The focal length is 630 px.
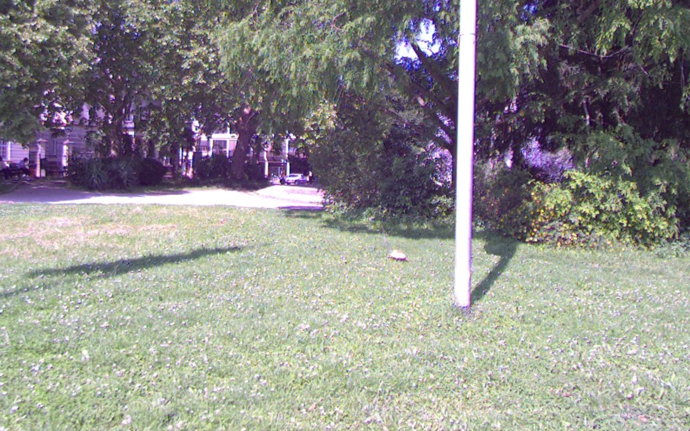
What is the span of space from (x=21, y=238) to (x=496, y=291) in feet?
21.0

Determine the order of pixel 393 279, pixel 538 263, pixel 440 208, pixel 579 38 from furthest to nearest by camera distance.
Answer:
1. pixel 440 208
2. pixel 579 38
3. pixel 538 263
4. pixel 393 279

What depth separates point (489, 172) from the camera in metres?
12.9

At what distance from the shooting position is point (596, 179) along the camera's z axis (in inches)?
457

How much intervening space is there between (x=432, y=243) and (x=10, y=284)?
23.5 feet

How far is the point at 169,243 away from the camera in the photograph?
902 cm

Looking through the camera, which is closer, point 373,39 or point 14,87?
point 373,39

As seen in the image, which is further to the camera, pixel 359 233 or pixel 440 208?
pixel 440 208

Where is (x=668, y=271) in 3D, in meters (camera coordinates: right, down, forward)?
(4.68, 0.77, 9.88)

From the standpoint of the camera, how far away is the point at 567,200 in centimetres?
1192

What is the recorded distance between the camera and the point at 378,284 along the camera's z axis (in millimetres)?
7060

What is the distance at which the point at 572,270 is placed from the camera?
29.8 ft

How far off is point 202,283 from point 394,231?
269 inches

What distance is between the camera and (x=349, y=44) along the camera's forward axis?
10.5 metres

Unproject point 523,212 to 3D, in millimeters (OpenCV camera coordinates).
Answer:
(3300, -73, 12259)

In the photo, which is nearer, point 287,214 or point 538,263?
point 538,263

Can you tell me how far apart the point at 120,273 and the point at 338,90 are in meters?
10.7

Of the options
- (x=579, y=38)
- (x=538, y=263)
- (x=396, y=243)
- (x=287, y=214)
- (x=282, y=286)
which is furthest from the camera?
(x=287, y=214)

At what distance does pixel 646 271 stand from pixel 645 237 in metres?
2.70

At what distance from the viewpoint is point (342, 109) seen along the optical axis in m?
41.8

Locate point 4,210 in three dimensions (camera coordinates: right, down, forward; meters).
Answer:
(-7.88, -0.09, 13.68)

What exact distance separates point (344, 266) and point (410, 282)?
1.19 meters

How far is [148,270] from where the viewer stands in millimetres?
6721
